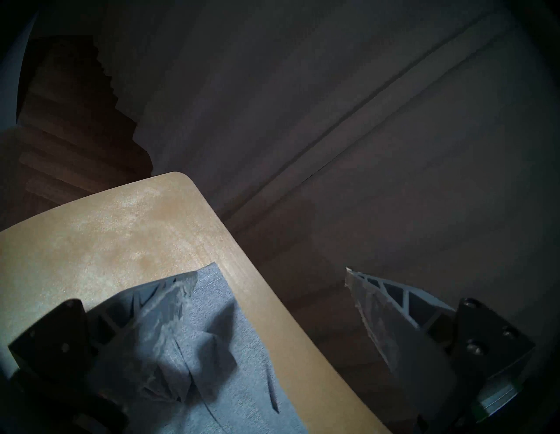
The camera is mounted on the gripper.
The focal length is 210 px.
Need depth of pixel x=317, y=397 from the camera.
23.6 cm.
Depth of pixel x=174, y=158 from the viewer?
102.1 cm.
Which lies at the greater depth: pixel x=204, y=308 or pixel x=447, y=283?
Pixel x=447, y=283.
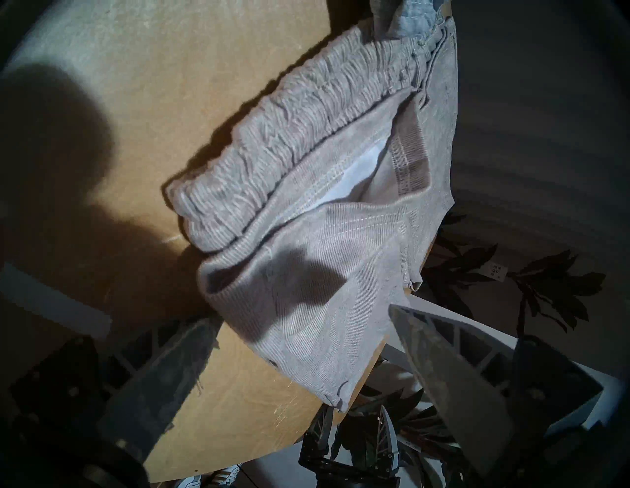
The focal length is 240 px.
Need depth of pixel x=168, y=42 from the camera.
6.2 cm.
Depth of pixel x=436, y=199 from the viewer?
45.2 cm.
Which lies at the greater depth: pixel x=456, y=372 or pixel x=321, y=376?
Pixel x=321, y=376.
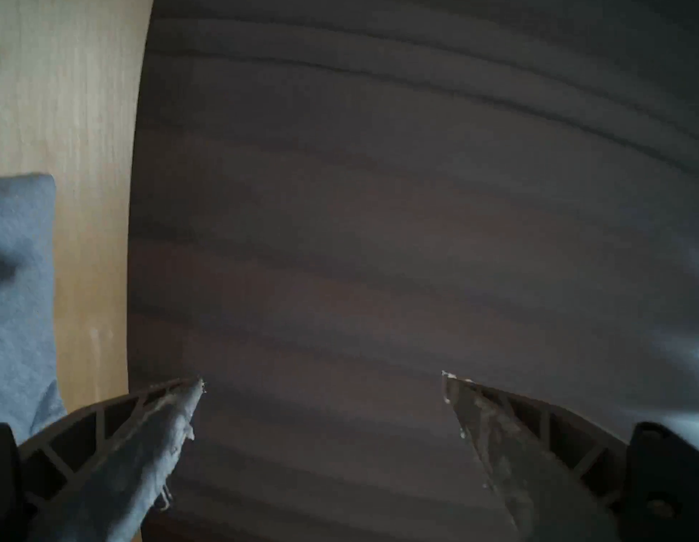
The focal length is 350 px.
Need depth of pixel x=545, y=186 from the camera.
75.0 cm.
Depth of pixel x=254, y=279 from the viewer?
86.4 cm.
Which lies at the greater depth: pixel x=445, y=12 or pixel x=397, y=411?
Pixel x=397, y=411.
